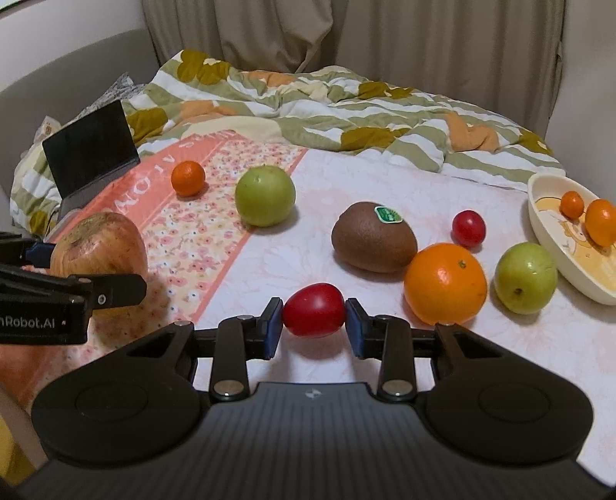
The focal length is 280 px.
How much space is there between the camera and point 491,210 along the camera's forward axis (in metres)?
0.261

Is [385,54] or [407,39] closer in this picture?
[407,39]

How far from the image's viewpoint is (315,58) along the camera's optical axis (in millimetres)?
1162

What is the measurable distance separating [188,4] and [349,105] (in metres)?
1.075

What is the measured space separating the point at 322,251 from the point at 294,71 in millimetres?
1313

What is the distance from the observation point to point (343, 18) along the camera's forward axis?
1.015m

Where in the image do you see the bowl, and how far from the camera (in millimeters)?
(546, 234), 197 millimeters

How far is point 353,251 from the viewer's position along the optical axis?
0.197 m

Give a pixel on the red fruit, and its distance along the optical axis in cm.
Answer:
[313,315], 12.9 cm

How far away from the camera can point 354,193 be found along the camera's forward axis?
278 mm

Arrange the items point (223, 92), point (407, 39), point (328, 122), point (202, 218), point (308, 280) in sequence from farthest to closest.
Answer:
point (407, 39), point (223, 92), point (328, 122), point (202, 218), point (308, 280)

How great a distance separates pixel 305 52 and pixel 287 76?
26.3 cm

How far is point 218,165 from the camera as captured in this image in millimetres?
318

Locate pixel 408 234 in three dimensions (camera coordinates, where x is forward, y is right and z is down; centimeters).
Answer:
(19.5, 6.7, -0.2)

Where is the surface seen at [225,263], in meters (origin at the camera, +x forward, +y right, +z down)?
(0.217, -0.067, 0.020)

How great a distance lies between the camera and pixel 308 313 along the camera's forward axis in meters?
0.129

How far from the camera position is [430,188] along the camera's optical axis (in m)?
0.285

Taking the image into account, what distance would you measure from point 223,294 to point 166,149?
9.72 inches

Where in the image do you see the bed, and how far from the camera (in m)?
[369,370], 0.158 m

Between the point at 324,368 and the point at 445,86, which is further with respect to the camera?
the point at 445,86
